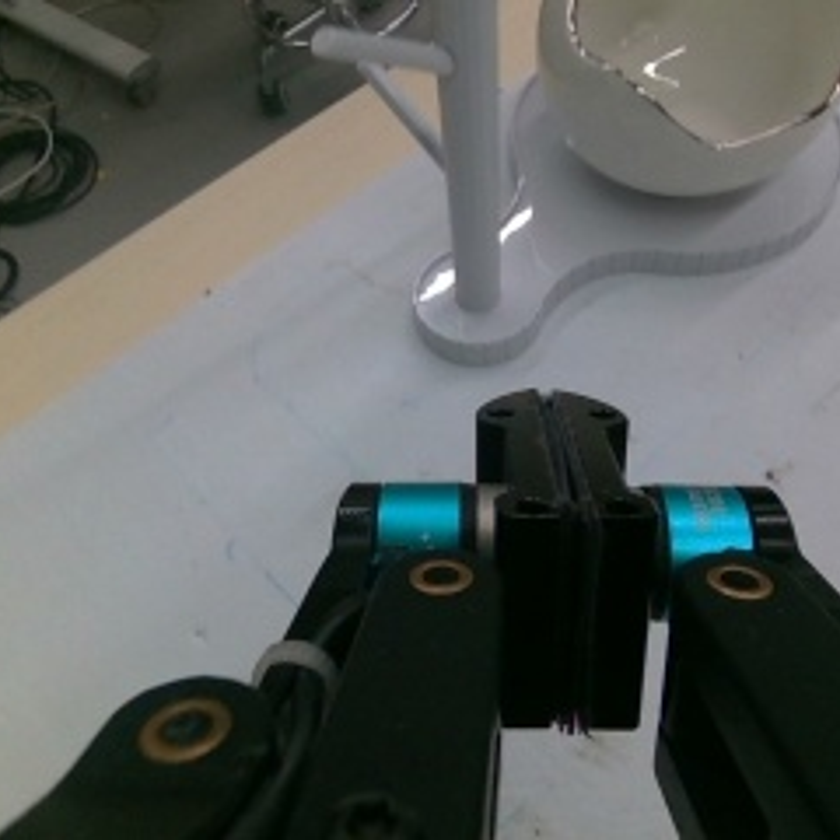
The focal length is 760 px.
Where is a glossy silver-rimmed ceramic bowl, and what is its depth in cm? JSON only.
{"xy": [698, 85], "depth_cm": 37.7}
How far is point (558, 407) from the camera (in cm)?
13.1
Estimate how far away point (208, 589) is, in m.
0.30
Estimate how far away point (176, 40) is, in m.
1.52
